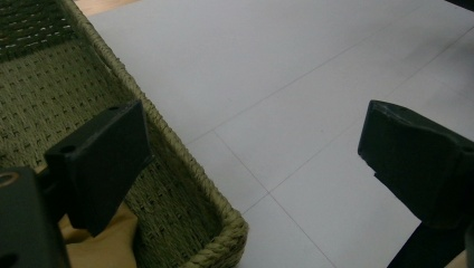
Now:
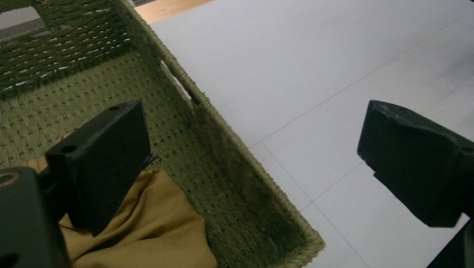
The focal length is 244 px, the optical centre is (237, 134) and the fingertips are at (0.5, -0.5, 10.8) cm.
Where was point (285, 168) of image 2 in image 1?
[239, 157]
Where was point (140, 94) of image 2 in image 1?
[78, 83]
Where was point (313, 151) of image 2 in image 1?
[271, 138]
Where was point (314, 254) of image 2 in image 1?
[232, 240]
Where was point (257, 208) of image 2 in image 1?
[200, 202]
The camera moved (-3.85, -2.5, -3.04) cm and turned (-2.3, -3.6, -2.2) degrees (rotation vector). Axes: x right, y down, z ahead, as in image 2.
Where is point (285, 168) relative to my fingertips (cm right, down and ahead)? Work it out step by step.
Same point in image 1: (239, 157)
Lens distortion: small
With the camera's turn undone = (239, 157) rotated by (2.3, 3.6, 2.2) degrees = (254, 148)
Disparity in x = 254 - 285 = -31 px
Pixels from centre = 254 - 237 = 17 px
Depth = (focal length × move right - pixels from centre × move ahead) / disparity = (244 × (-3.85) - 17 × (-3.04)) / (-31) = (-939.4 - (-51.68)) / (-31) = -887.72 / (-31) = 28.6 cm
Right of the camera = (x - centre x) × depth / focal length = (285 - 237) × 28.6 / 244 = 5.6 cm
Down from the camera = (y - centre y) × depth / focal length = (168 - 134) × 28.6 / 244 = 4.0 cm
Offset = (right, down, depth) - fingertips = (5.6, 4.0, 28.6) - (0.5, -0.5, 10.8) = (5.1, 4.5, 17.8) cm
Between the fingers? no
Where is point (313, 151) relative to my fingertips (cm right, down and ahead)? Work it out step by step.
Same point in image 1: (271, 138)
Lens distortion: small
With the camera's turn undone = (271, 138) rotated by (2.3, 3.6, 2.2) degrees = (287, 130)
Disparity in x = 287 - 313 = -26 px
Pixels from centre = 287 - 237 = 50 px
Depth = (focal length × move right - pixels from centre × move ahead) / disparity = (244 × (-3.85) - 50 × (-3.04)) / (-26) = (-939.4 - (-152)) / (-26) = -787.4 / (-26) = 30.3 cm
Right of the camera = (x - centre x) × depth / focal length = (313 - 237) × 30.3 / 244 = 9.4 cm
Down from the camera = (y - centre y) × depth / focal length = (151 - 134) × 30.3 / 244 = 2.1 cm
Offset = (right, down, depth) - fingertips = (9.4, 2.1, 30.3) - (0.5, -0.5, 10.8) = (8.9, 2.6, 19.5) cm
Between the fingers? no
